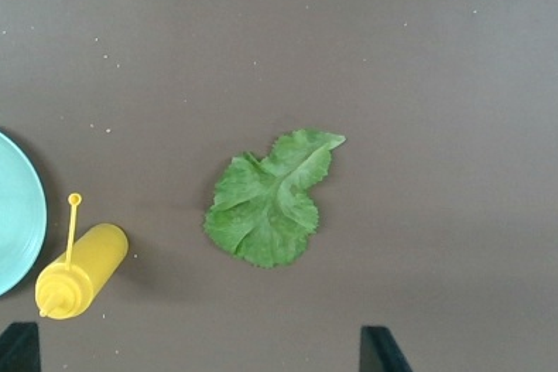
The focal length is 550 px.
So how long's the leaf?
around 142 mm
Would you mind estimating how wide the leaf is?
around 102 mm
